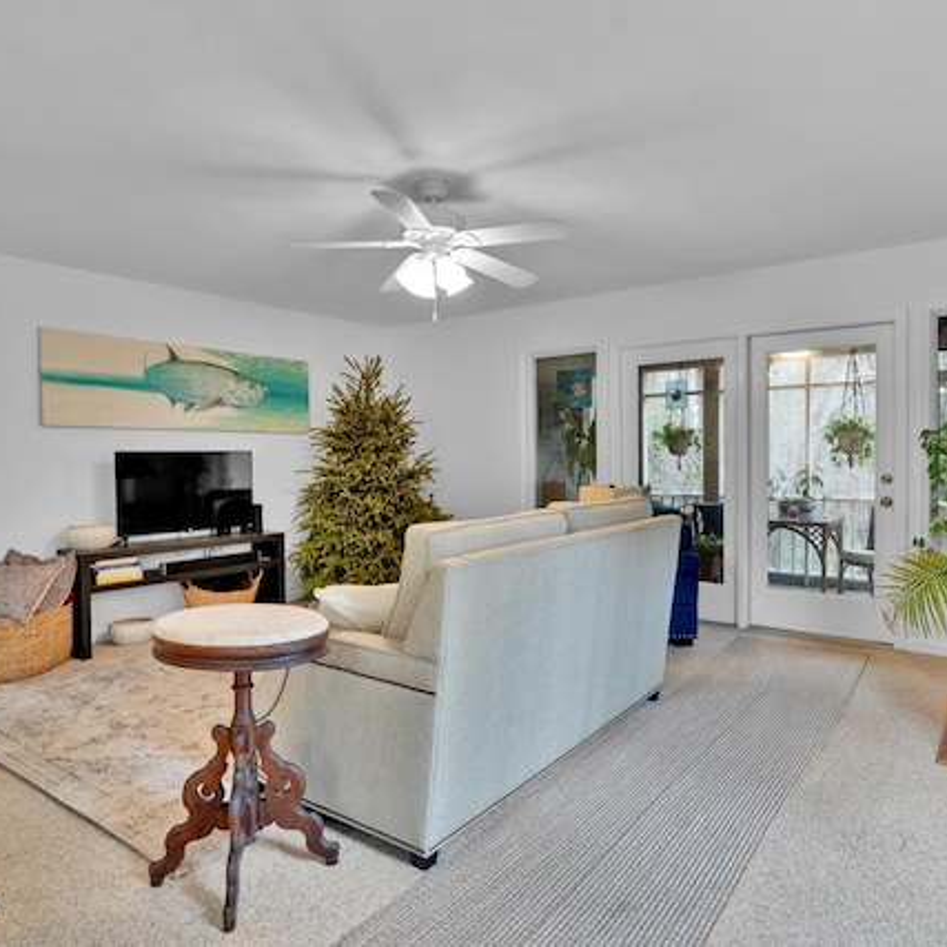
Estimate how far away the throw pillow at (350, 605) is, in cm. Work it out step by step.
Edge pixels: (313, 596), (397, 593)
Physical span ≈ 27.0 cm
Span in pixels = √((397 − 313)² + (596 − 593)²) = 84 px
Focal length ≈ 700 px
Depth = focal length × physical span / span in pixels = 700 × 27.0 / 84 = 225.0 cm
